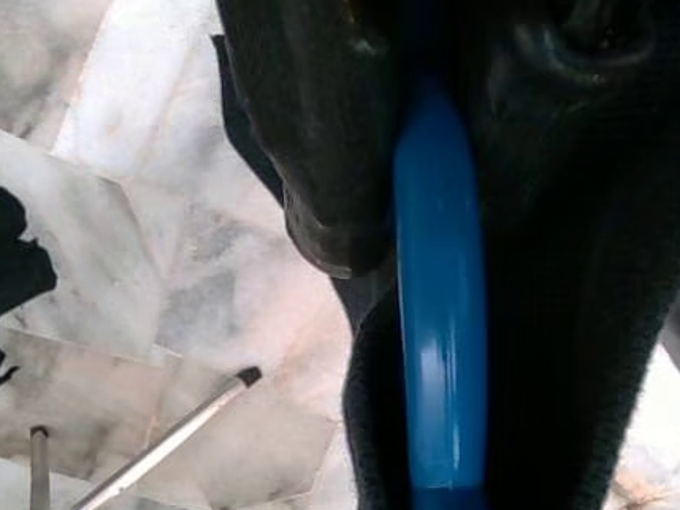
Checking: how far is the spot at x=435, y=91 from my camera right now?
(A) 4 in (B) 3 in
B
Straight-line distance, the spot at x=281, y=363 to the spot at x=165, y=178?
(A) 13 in (B) 32 in (C) 51 in (D) 20 in
A
Which has the lower depth value, the spot at x=441, y=211 or the spot at x=281, y=363?
(A) the spot at x=281, y=363 (B) the spot at x=441, y=211
B
Which is closest to the camera between the spot at x=477, y=165 and the spot at x=175, y=53?
(A) the spot at x=477, y=165 (B) the spot at x=175, y=53
A
Can you tell how much farther the camera is from the spot at x=165, y=178 than from the spot at x=452, y=460?
(A) 12 in (B) 54 in (C) 33 in (D) 20 in
C
If you measured straight from the spot at x=477, y=165 to the spot at x=175, y=53 with a ruler, what would you get?
(A) 33 in (B) 57 in
A
